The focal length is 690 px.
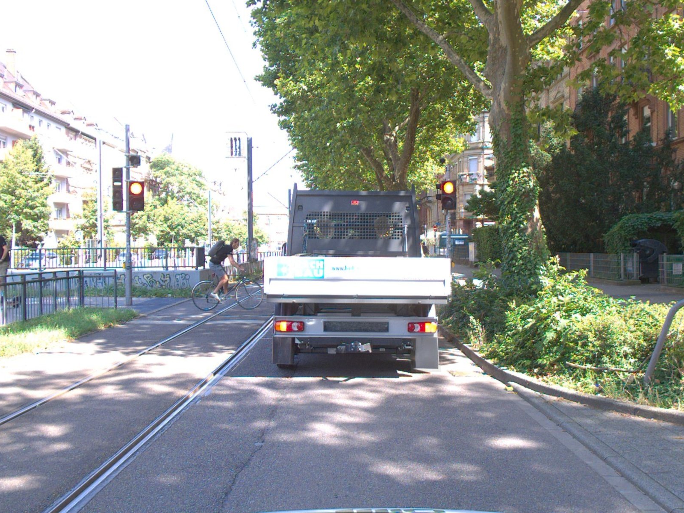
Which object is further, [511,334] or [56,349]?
[56,349]

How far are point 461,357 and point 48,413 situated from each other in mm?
5513

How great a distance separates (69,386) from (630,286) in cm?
1851

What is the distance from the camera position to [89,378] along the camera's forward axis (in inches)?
330

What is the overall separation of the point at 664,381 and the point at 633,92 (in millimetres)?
8755

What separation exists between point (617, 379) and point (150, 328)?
29.6 feet

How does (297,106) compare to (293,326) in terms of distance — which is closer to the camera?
(293,326)

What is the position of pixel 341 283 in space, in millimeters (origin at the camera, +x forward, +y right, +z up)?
(7691, -5, -287)

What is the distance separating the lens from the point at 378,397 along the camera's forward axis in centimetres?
715

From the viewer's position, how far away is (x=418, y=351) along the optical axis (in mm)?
8533

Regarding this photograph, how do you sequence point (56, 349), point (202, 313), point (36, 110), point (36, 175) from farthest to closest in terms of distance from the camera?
point (36, 110), point (36, 175), point (202, 313), point (56, 349)

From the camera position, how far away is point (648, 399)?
248 inches

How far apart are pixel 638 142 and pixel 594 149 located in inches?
66.9

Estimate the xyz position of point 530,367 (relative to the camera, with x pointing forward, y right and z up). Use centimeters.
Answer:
(805, 220, -124)

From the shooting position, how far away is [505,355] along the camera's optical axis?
346 inches

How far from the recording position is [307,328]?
8079mm

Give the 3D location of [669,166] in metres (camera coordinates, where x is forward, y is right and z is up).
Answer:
(26.86, 12.87, 3.37)

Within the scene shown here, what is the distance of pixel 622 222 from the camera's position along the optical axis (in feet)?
76.9

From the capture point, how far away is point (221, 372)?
8.66 m

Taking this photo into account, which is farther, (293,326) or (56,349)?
(56,349)

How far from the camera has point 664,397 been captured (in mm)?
6248

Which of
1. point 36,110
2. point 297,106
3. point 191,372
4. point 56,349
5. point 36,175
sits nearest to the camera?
point 191,372

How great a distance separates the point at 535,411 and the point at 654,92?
9.27 metres
